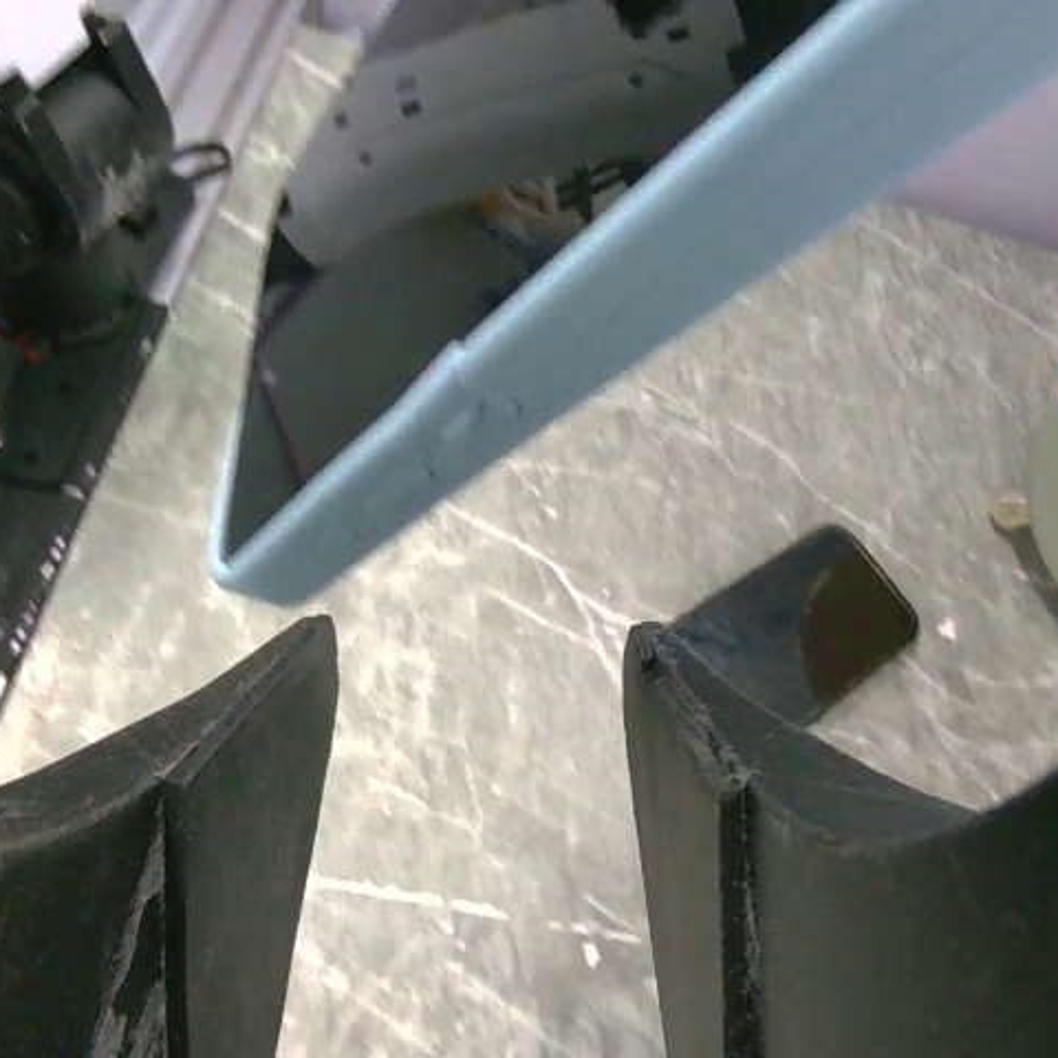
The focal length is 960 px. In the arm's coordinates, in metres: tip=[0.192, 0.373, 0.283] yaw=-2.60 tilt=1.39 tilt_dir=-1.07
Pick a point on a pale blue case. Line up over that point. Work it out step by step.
Pale blue case: at (907, 67)
Where the gripper would land: (351, 902)
Error right in the image ≈ 0.003 m
Error up in the image ≈ -0.011 m, after correcting for the viewing angle (in raw pixels, the point is above the landing spot)
Image right, in the arm's axes = (cos(yaw), sin(yaw)) = (cos(-2.60), sin(-2.60)) = (-0.857, -0.516)
Image up, in the arm's axes = (-sin(yaw), cos(yaw)) = (0.516, -0.857)
Move = error right · image right + error up · image up = 0.003 · (-0.857, -0.516) + (-0.011) · (0.516, -0.857) = (-0.008, 0.008) m
New position = tip + move = (0.192, 0.373) + (-0.008, 0.008) = (0.184, 0.381) m
Distance to move = √((-0.008)² + 0.008²) = 0.011 m
Lined up before the move (within 0.02 m)? 0.011 < 0.02, so yes
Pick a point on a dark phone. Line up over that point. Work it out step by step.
Dark phone: at (807, 627)
Where the gripper would land: (351, 902)
Error right in the image ≈ 0.213 m
Error up in the image ≈ 0.135 m
Image right, in the arm's axes = (cos(yaw), sin(yaw)) = (cos(-2.60), sin(-2.60)) = (-0.857, -0.516)
Image up, in the arm's axes = (-sin(yaw), cos(yaw)) = (0.516, -0.857)
Move = error right · image right + error up · image up = 0.213 · (-0.857, -0.516) + 0.135 · (0.516, -0.857) = (-0.113, -0.226) m
New position = tip + move = (0.192, 0.373) + (-0.113, -0.226) = (0.079, 0.147) m
Distance to move = √((-0.113)² + (-0.226)²) = 0.253 m
Lined up before the move (within 0.02 m)? 0.253 ≥ 0.02, so no
